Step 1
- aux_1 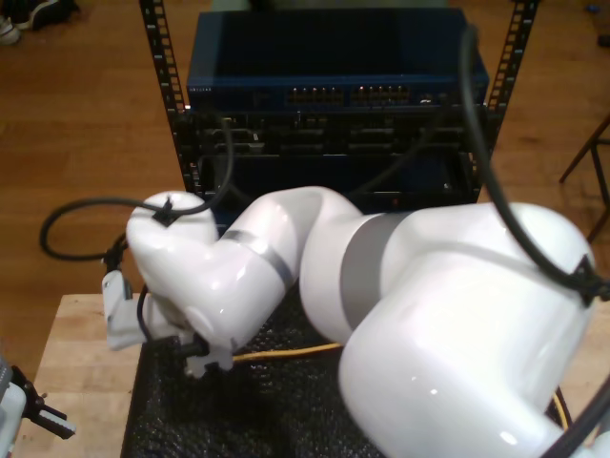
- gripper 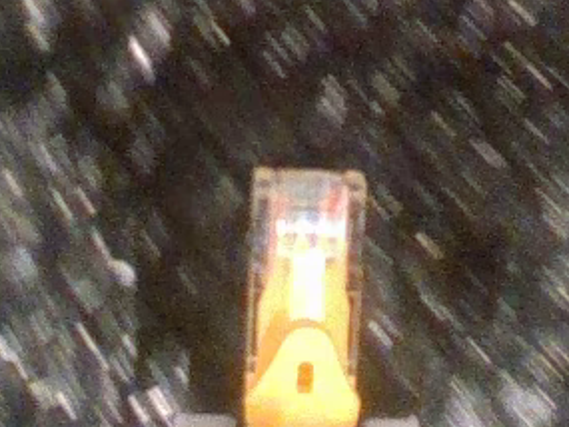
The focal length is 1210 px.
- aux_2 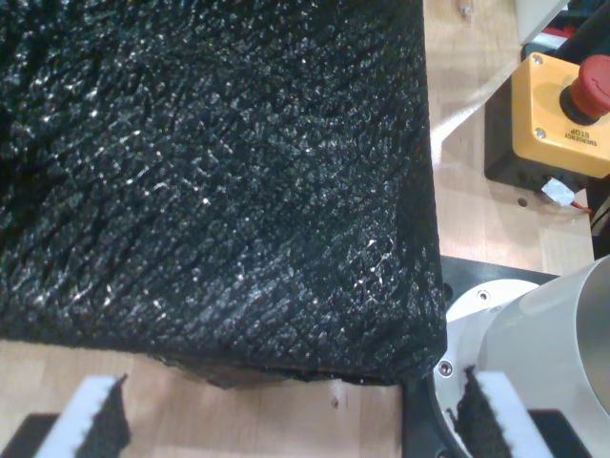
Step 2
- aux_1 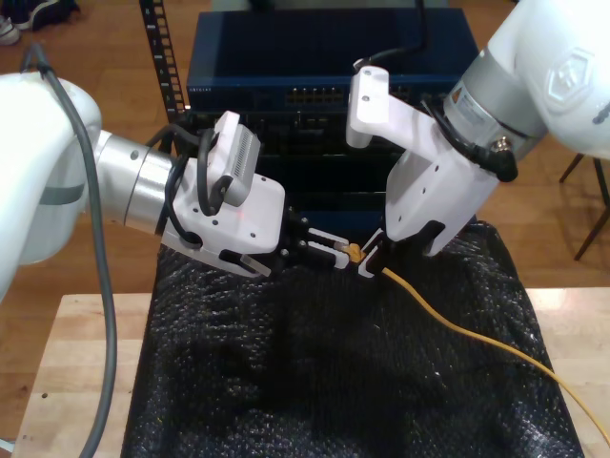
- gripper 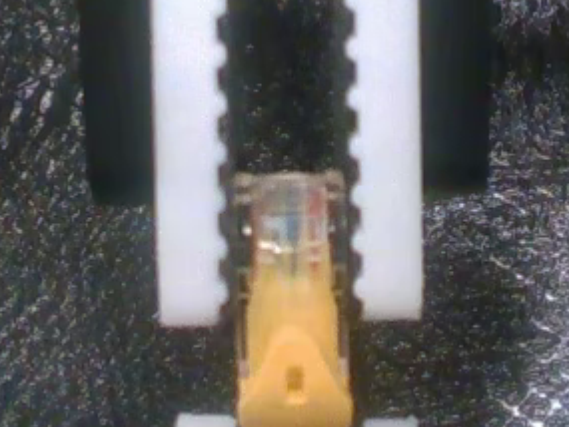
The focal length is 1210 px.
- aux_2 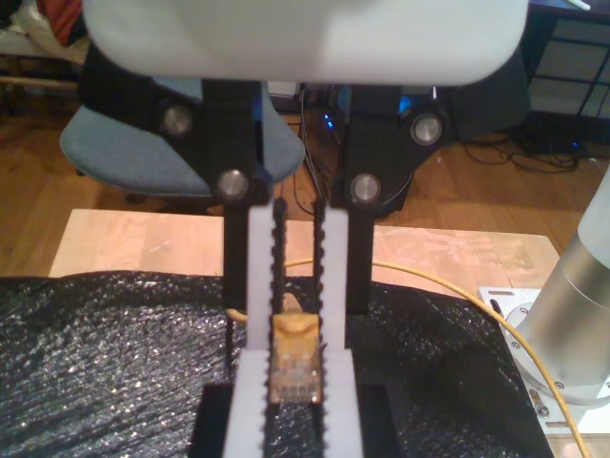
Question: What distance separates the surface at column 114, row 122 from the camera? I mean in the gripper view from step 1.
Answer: Measured from the camera, the surface at column 114, row 122 is 14.1 centimetres away.

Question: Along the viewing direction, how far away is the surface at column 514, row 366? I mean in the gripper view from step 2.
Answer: The picture puts the surface at column 514, row 366 at a depth of 38.8 centimetres.

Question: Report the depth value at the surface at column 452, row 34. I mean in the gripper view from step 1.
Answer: The depth of the surface at column 452, row 34 is 13.9 centimetres.

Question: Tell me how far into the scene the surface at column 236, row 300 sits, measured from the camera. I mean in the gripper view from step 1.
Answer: Measured from the camera, the surface at column 236, row 300 is 15.2 centimetres away.

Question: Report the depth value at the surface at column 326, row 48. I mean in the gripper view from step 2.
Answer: The surface at column 326, row 48 sits 40.0 centimetres from the camera.

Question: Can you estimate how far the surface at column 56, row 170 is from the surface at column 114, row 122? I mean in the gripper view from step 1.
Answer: Between the surface at column 114, row 122 and the surface at column 56, row 170, the distance is 0.9 centimetres.

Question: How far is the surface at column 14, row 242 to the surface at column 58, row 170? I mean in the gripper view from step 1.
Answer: distance from the surface at column 14, row 242 to the surface at column 58, row 170 is roughly 1.1 centimetres

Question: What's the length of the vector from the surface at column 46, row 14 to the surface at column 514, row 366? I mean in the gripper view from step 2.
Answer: The actual distance between the surface at column 46, row 14 and the surface at column 514, row 366 is close to 19.3 centimetres.

